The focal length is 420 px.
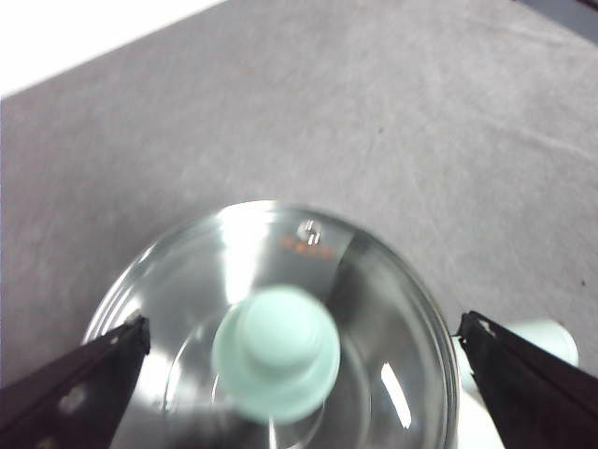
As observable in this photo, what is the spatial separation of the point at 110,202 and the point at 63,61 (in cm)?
19.1

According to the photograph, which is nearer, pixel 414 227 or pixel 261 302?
pixel 261 302

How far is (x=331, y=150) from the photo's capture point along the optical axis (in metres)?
0.439

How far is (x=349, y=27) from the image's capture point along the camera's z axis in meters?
0.555

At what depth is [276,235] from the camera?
0.227 m

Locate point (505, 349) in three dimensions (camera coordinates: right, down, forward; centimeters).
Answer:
(4.5, 2.8, 9.7)

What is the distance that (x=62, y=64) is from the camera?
452mm

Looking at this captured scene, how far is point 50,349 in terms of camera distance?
307 mm

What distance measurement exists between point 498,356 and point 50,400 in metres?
0.096

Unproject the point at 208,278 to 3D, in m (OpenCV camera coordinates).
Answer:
(-0.050, 0.027, 0.217)

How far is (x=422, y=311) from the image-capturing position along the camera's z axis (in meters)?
0.207

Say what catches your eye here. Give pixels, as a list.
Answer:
- glass lid (281, 282)

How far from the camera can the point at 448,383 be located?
7.25 inches

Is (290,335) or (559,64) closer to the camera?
(290,335)

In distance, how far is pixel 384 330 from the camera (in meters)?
0.221

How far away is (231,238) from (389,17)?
484 mm

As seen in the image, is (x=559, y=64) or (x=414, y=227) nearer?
(x=414, y=227)

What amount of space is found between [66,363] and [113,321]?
9.7 centimetres
